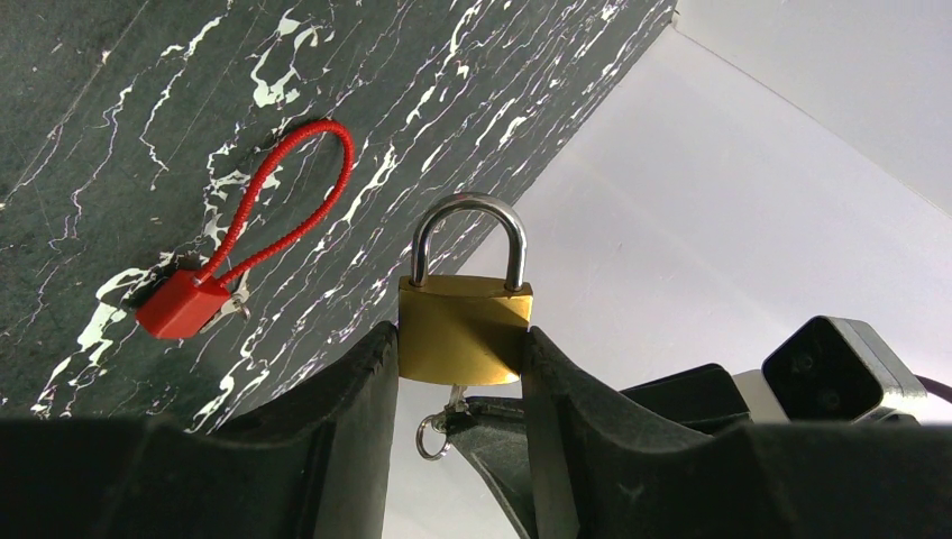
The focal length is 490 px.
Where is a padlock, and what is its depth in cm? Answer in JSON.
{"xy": [464, 313], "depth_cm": 13.4}
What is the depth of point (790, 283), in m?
0.67
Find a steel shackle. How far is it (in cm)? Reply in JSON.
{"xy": [464, 201], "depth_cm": 12.2}
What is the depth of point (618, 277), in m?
0.72
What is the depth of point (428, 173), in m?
0.39
